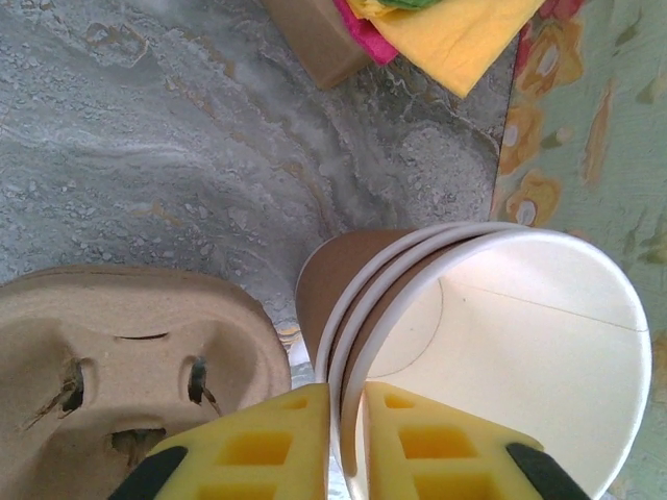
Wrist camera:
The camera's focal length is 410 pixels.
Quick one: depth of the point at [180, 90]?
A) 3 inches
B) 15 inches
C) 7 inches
C
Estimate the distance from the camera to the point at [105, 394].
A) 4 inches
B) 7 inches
B
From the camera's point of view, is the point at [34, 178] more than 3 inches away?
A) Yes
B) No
A
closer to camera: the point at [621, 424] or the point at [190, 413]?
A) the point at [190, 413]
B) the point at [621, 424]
B
